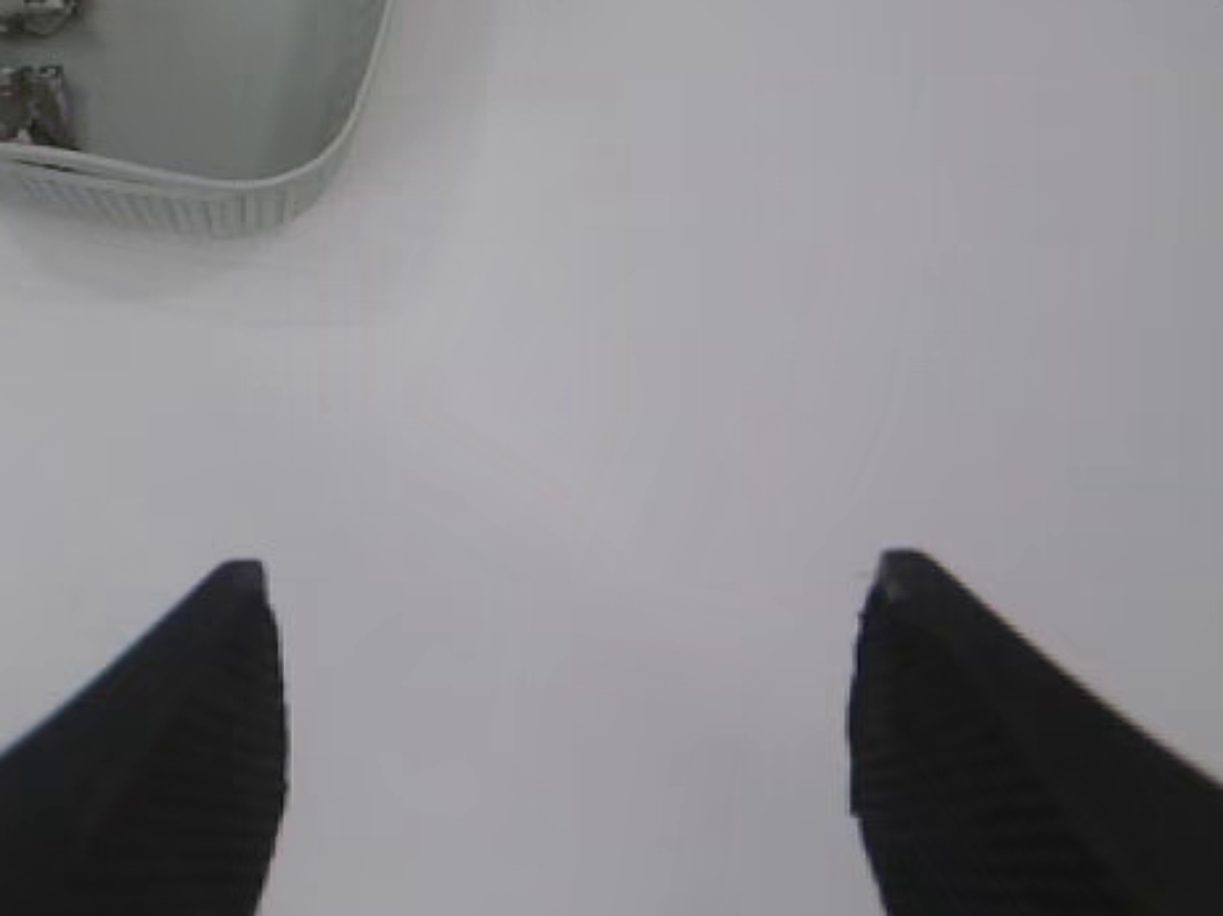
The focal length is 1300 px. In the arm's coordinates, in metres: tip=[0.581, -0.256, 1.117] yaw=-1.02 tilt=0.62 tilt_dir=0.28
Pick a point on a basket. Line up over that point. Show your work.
Basket: pixel (125, 186)
Spot straight below the gripper: (362, 557)
Gap right in the picture ≈ -0.074 m
Gap up in the picture ≈ 0.107 m
Picture right, in the arm's axes = (cos(yaw), sin(yaw)) = (cos(-1.02), sin(-1.02)) = (0.523, -0.852)
Picture up, in the arm's axes = (-sin(yaw), cos(yaw)) = (0.852, 0.523)
Move = gap right × picture right + gap up × picture up = -0.074 × (0.523, -0.852) + 0.107 × (0.852, 0.523) = (0.052, 0.119) m
New position = tip + move = (0.581, -0.256) + (0.052, 0.119) = (0.633, -0.137) m
Length of the move = √(0.052² + 0.119²) = 0.130 m
Already lined up (within 0.02 m)? 0.130 ≥ 0.02, so no
